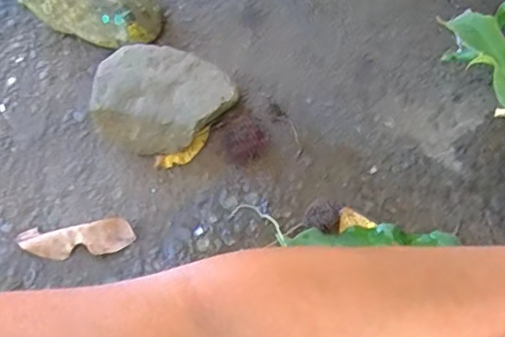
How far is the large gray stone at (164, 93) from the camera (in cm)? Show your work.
Endpoints: (89, 100), (238, 100)
Actual size ≈ 18.7 cm
Size in the image = 238 - 89 = 149 px
Focal length ≈ 570 px
Depth = focal length × actual size / size in the image = 570 × 18.7 / 149 = 71.5 cm
